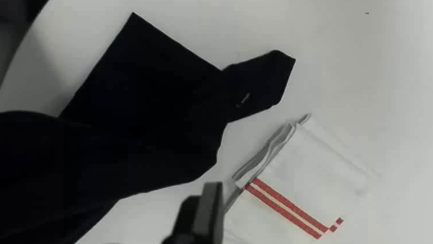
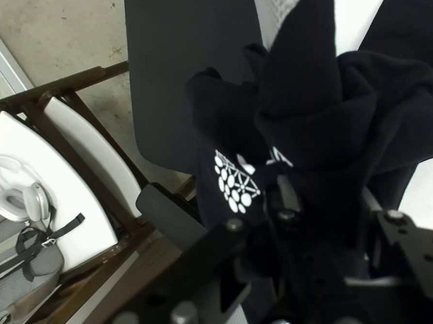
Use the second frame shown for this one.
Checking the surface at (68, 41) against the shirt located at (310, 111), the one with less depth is the shirt located at (310, 111).
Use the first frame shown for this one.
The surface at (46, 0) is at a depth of 0.495 meters.
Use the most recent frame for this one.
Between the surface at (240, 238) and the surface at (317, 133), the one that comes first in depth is the surface at (240, 238).
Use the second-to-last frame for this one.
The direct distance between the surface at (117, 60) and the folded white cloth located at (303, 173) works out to 0.268 meters.
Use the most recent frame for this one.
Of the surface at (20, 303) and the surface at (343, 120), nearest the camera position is the surface at (343, 120).
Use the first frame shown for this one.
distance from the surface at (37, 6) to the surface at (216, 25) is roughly 0.195 meters
